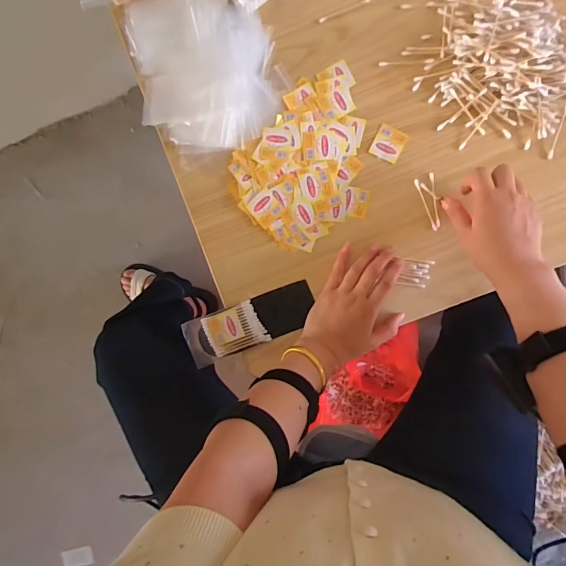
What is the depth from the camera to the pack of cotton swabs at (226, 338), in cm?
55.0
